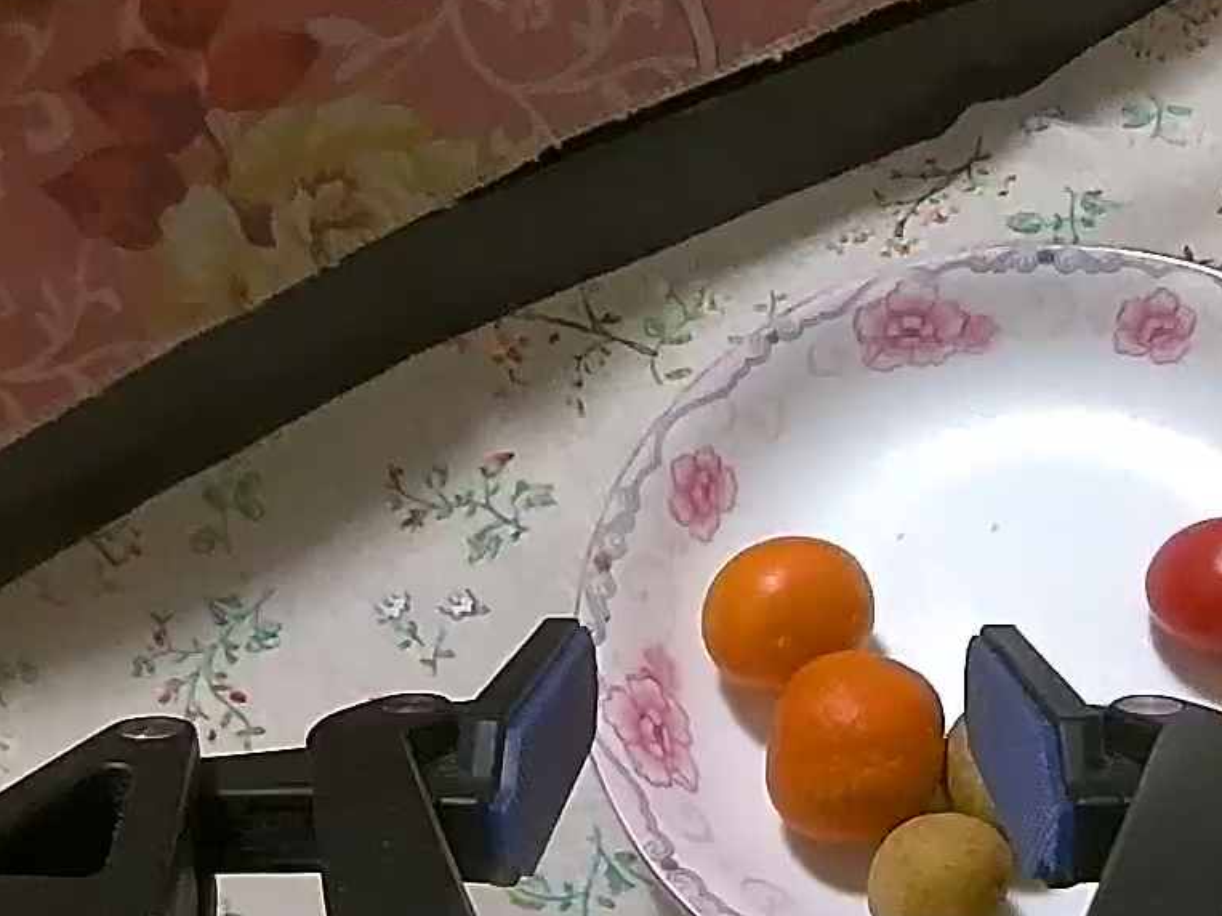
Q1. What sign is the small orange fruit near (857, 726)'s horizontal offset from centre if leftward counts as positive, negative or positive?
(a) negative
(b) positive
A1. a

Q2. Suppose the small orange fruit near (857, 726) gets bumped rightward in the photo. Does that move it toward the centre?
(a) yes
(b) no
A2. b

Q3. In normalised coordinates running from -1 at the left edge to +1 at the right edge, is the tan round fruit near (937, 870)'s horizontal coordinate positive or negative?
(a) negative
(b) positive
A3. b

